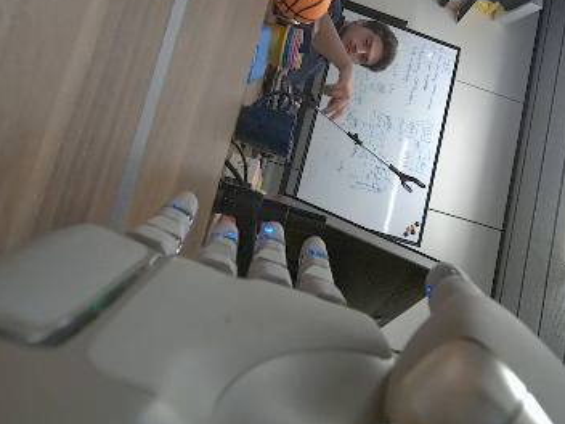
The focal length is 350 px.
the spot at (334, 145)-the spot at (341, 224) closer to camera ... the spot at (341, 224)
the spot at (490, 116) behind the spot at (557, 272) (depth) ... 56.2 centimeters
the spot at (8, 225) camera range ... 17.2 centimeters
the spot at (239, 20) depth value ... 42.1 centimeters
